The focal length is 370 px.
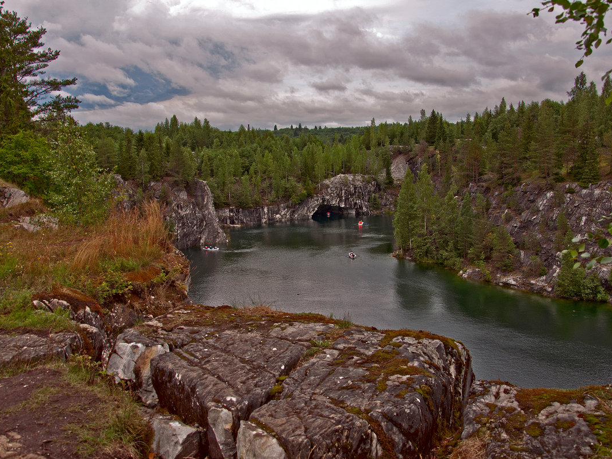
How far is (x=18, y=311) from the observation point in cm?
668

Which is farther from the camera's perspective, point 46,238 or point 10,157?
point 10,157

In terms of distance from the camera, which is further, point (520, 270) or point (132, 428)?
point (520, 270)

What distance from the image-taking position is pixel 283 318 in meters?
7.98

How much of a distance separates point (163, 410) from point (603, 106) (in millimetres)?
92797

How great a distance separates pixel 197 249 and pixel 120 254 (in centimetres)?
6973

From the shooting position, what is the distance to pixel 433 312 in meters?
37.9

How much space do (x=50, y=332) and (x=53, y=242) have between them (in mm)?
4493

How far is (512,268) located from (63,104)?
5329 cm

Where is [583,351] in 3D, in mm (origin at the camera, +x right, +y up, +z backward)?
(22697, -9945, -29616)

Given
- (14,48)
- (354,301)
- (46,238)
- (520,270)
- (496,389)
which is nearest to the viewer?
(496,389)

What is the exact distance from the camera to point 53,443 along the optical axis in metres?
4.27

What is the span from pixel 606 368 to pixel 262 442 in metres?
32.8

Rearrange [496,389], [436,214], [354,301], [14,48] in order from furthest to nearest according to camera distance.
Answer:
[436,214] → [354,301] → [14,48] → [496,389]

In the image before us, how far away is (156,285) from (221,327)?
2.61 metres

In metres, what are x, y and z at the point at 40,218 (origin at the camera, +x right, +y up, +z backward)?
(-8.30, 0.33, -12.06)

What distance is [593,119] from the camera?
73766mm

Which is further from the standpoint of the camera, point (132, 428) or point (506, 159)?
point (506, 159)

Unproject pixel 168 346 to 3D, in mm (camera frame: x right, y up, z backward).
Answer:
(-2321, -1982, -6425)

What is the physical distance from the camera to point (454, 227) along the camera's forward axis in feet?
192

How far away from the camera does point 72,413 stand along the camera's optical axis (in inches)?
188

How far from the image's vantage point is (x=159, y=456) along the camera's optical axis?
4680mm

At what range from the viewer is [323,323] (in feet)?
25.1
